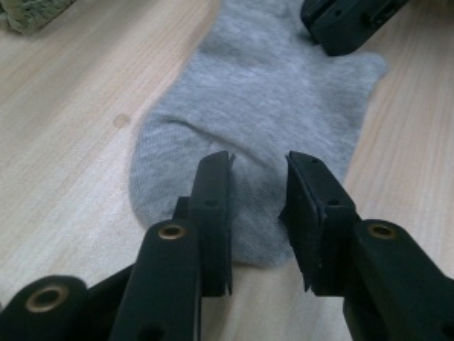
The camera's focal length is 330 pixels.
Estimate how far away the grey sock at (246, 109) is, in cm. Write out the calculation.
Actual span ≈ 7.1 cm
Endpoints: (183, 71), (345, 170)
Apparent span = sqrt((345 - 183)^2 + (170 - 71)^2) = 190 px
Depth = focal length * actual span / apparent span = 330 * 7.1 / 190 = 12.3 cm
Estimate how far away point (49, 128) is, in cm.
11.5
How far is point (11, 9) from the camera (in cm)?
11.8
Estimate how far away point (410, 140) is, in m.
0.145
